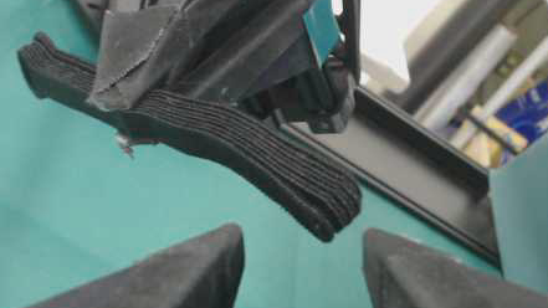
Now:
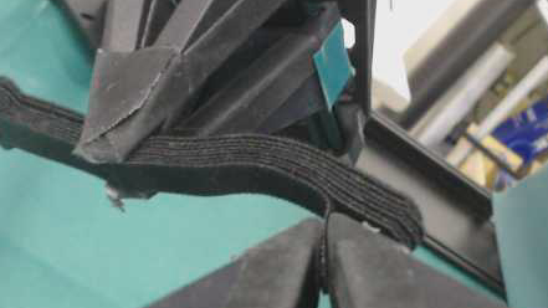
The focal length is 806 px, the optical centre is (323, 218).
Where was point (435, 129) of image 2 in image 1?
[439, 113]
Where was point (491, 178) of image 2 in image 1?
[496, 159]
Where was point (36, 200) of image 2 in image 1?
[51, 179]
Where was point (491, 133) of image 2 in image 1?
[495, 114]
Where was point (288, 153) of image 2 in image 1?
moved
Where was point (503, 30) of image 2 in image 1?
[505, 12]
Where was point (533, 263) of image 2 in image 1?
[530, 235]
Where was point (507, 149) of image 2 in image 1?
[511, 130]
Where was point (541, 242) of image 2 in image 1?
[537, 214]
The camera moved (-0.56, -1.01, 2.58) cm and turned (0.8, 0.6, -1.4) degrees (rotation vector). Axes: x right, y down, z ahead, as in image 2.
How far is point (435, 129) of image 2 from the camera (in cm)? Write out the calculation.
Same point in image 1: (439, 113)
Lens distortion: small
Without the rotation = (439, 113) rotated by (-0.8, -0.6, 1.4) degrees = (433, 127)
Shift in x = 433 - 435 = -2 px, too small to triangulate
Estimated depth ≈ 300.4 cm
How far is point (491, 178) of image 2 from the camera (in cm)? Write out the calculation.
Same point in image 1: (496, 159)
Lens distortion: small
Without the rotation = (496, 159) rotated by (-0.8, -0.6, 1.4) degrees = (488, 175)
Shift in x = 488 - 491 = -3 px, too small to triangulate
Estimated depth ≈ 263.0 cm
